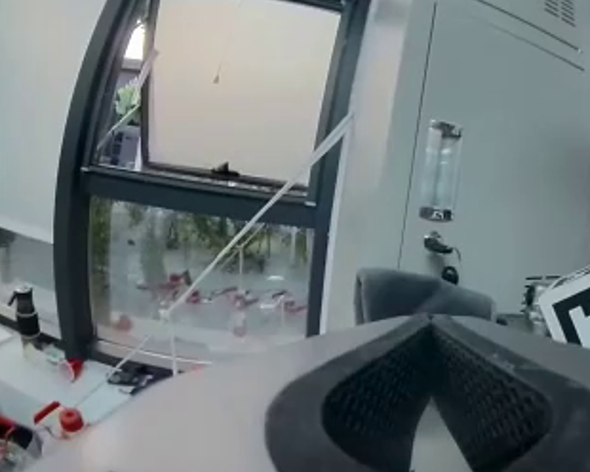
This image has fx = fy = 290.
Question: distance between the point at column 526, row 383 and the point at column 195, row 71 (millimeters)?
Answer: About 1300 mm.

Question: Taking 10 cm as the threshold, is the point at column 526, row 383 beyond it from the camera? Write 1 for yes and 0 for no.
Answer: 0

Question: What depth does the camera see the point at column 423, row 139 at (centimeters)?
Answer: About 26.3 cm.

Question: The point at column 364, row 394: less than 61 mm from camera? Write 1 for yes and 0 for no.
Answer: 0

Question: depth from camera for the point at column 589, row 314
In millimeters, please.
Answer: About 113 mm.

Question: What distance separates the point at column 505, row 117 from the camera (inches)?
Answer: About 9.8 in.

